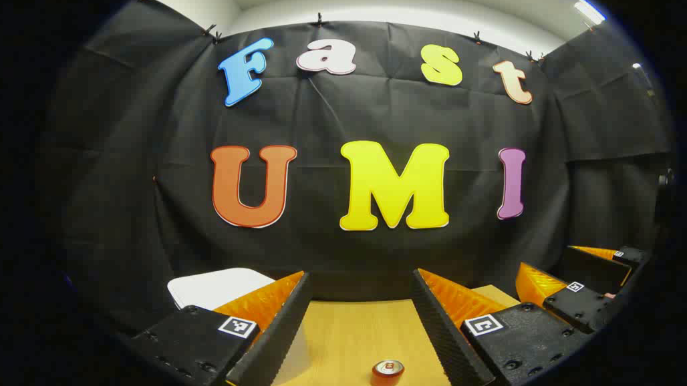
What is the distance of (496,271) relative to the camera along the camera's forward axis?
24.56 inches

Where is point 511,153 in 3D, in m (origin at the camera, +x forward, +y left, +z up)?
(0.579, -0.596, 0.155)

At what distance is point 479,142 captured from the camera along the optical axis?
23.63 inches

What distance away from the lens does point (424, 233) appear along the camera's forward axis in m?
0.63

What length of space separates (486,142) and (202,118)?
104.4 cm

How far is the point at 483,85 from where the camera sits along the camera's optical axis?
585 millimetres

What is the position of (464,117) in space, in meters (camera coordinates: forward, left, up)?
(0.610, -0.411, 0.295)

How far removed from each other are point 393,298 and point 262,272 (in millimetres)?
463

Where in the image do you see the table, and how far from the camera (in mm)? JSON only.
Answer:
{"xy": [346, 340], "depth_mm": 466}

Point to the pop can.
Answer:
(387, 374)

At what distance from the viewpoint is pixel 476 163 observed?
607 millimetres

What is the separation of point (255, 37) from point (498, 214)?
1244 millimetres

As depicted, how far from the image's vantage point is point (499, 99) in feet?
1.90

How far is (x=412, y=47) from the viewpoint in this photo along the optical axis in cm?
60.0

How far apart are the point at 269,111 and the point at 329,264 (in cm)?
59.4

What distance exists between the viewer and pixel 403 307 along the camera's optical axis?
2.059 feet
